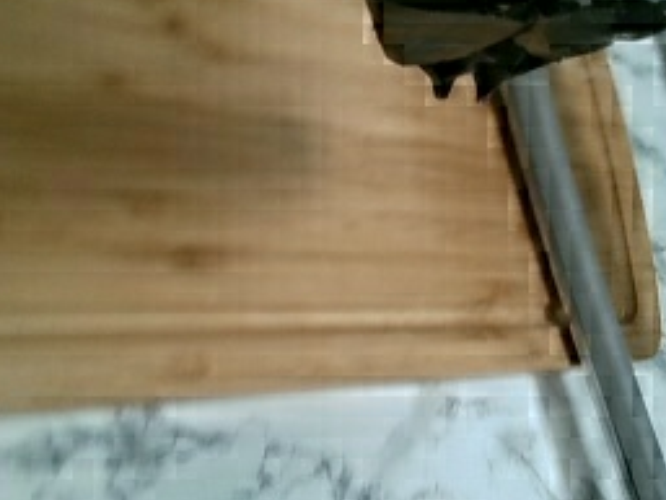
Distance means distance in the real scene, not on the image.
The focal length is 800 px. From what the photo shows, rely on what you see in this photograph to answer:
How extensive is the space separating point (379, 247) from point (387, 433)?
0.060 meters

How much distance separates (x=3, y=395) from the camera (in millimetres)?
182

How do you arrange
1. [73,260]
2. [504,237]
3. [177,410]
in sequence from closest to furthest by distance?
[73,260] → [177,410] → [504,237]

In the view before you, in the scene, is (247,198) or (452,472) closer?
(247,198)

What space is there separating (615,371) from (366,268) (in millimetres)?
97

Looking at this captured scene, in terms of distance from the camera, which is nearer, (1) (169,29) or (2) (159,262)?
(2) (159,262)

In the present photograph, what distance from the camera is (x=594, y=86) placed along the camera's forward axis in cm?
35.0

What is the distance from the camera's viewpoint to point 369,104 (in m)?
0.269

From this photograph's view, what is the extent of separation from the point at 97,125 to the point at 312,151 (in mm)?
68

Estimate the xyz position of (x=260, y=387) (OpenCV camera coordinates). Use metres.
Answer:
(-0.019, 0.037, 0.216)

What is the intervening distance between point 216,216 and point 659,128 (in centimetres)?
28.4

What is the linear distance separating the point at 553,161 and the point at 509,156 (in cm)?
1.9

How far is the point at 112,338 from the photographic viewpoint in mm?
197

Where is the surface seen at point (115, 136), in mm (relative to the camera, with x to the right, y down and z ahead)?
(-58, -30, 211)

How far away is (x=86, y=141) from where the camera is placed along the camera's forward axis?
0.677ft

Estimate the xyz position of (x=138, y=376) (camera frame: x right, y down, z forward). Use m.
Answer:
(-0.048, 0.031, 0.198)

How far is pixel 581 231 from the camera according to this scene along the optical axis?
284 mm

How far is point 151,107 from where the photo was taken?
220mm

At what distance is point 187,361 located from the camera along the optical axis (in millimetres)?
206

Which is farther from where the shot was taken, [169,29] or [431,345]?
[431,345]

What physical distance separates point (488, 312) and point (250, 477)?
0.099m

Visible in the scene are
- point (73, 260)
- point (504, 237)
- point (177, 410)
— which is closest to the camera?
point (73, 260)

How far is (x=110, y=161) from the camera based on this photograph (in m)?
0.208
